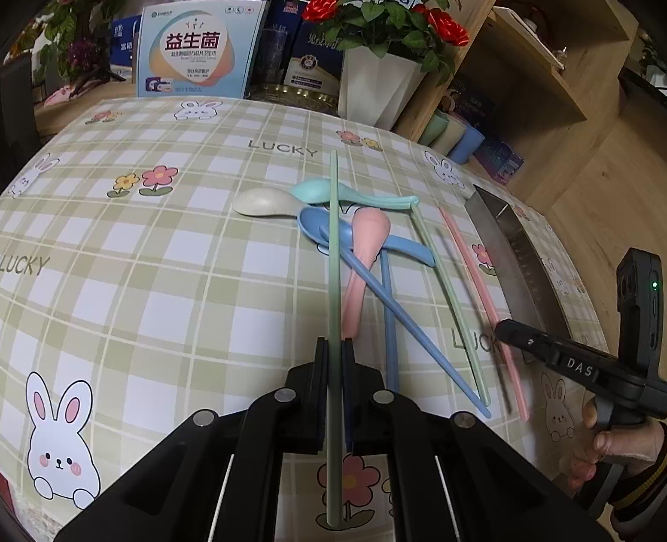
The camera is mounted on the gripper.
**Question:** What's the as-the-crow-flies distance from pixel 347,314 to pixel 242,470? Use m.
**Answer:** approximately 0.150 meters

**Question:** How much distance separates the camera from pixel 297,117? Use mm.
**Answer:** approximately 396 millimeters

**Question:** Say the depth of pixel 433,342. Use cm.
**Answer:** approximately 21.0 centimeters

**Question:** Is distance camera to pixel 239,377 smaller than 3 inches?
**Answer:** no

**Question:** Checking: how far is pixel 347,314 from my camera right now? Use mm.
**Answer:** approximately 193 millimeters

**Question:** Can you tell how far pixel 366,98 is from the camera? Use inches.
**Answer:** approximately 16.7 inches

